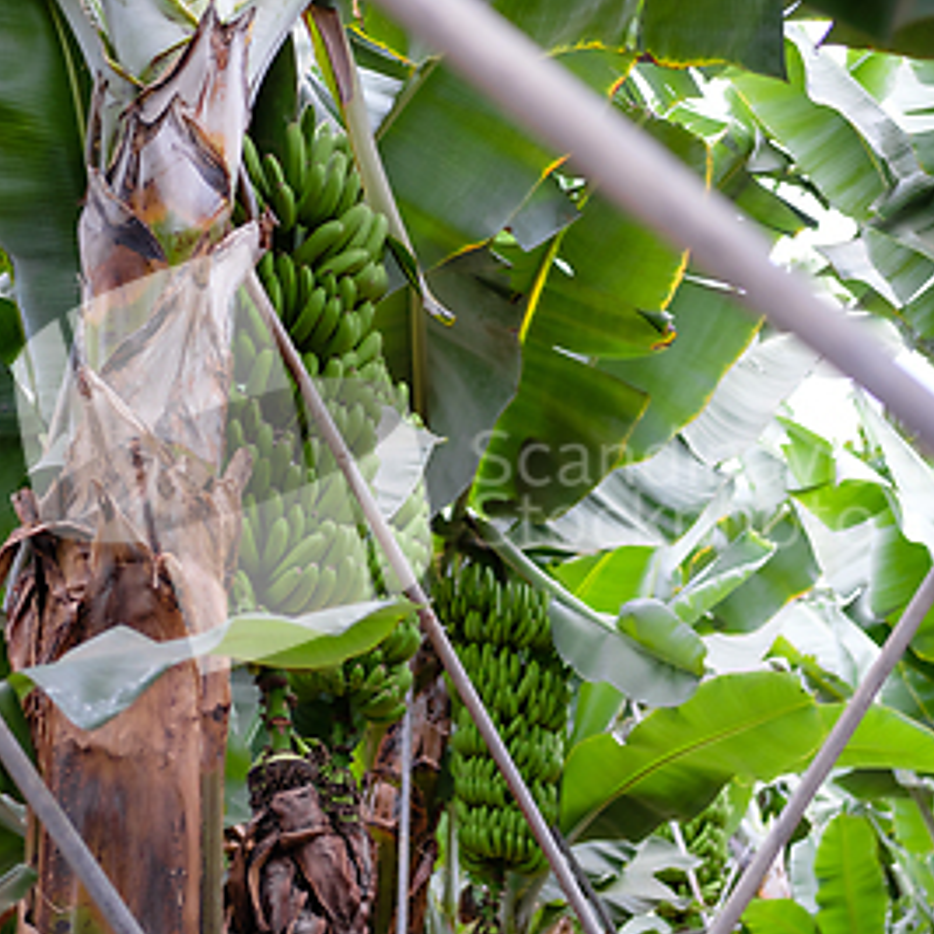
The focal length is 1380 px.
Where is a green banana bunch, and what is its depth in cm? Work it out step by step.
Position in the image: (358, 404)
Edge pixels: (309, 110), (351, 718)
Apparent size = sqrt((351 - 309)^2 + (718 - 110)^2) = 609 px
Physical size: about 95.0 cm
Distance = focal length * physical size / apparent size = 1380 * 95.0 / 609 = 215.3 cm
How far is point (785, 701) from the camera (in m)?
2.895
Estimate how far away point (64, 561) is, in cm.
167.3
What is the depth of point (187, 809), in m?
1.637
